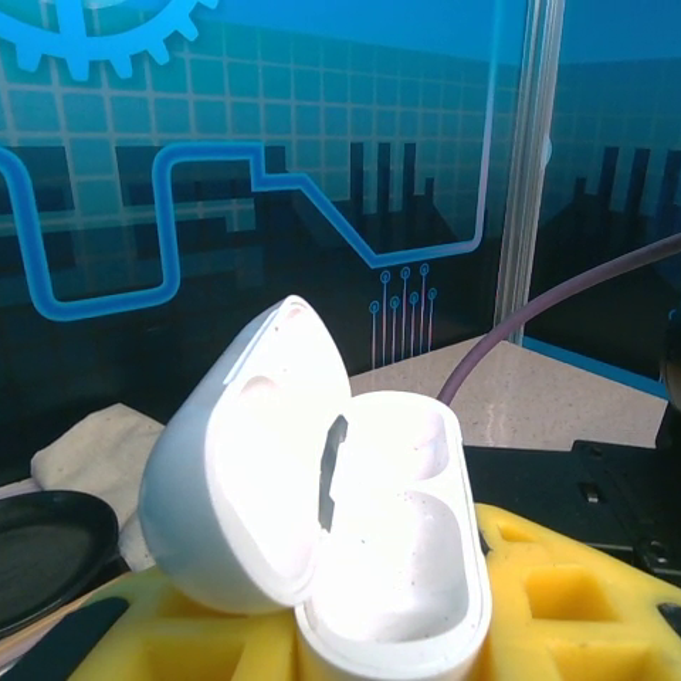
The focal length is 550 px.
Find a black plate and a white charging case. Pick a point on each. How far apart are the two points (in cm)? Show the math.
Black plate: at (17, 556), depth ≈ 39.4 cm
White charging case: at (301, 495), depth ≈ 6.4 cm
Offset in the image plane ≈ 28.8 cm
Depth offset = 39.4 - 6.4 = 33.0 cm
Straight-line distance = √(offset in the image plane² + depth offset²) = √(28.8² + 33.0²) = 43.8 cm
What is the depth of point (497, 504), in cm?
12.5
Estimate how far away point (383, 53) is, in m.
0.641
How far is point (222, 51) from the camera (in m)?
0.521
